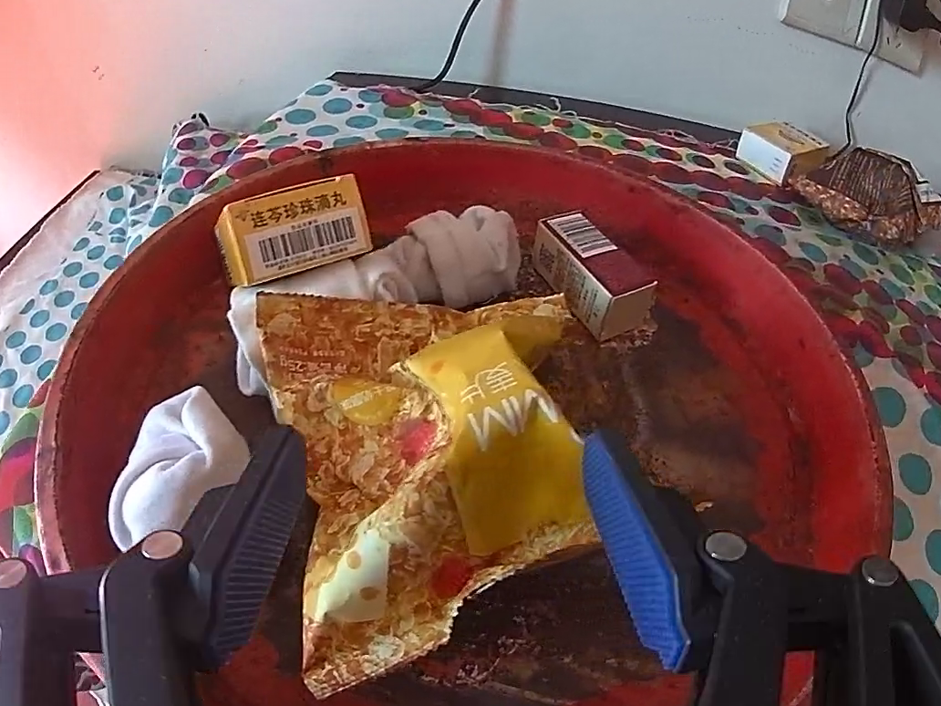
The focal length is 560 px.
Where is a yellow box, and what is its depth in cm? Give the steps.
Location: (294, 228)
Endpoints: (280, 189), (304, 270)
Size in pixels = sqrt((304 - 280)^2 + (270 - 189)^2) = 84 px
Physical size ≈ 3.0 cm
Distance = focal length * physical size / size in pixels = 560 * 3.0 / 84 = 20.0 cm
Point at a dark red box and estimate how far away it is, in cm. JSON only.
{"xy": [594, 274], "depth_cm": 24.1}
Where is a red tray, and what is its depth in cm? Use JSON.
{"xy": [800, 310], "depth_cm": 22.3}
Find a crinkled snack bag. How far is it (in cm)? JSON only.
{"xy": [380, 474], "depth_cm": 15.6}
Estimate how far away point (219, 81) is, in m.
0.540
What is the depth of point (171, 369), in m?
0.221
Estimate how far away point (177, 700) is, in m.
0.044
